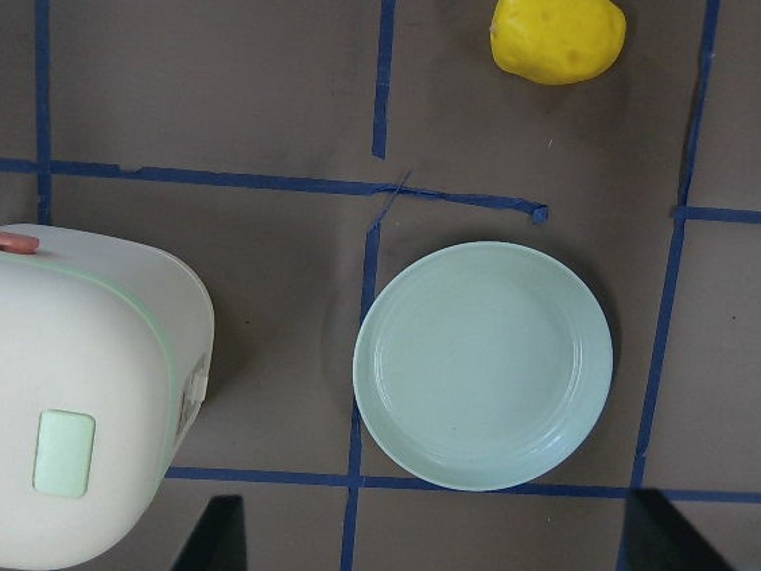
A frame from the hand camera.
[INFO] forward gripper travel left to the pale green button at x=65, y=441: 144 millimeters
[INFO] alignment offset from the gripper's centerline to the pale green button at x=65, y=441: Left 169 millimeters and down 34 millimeters
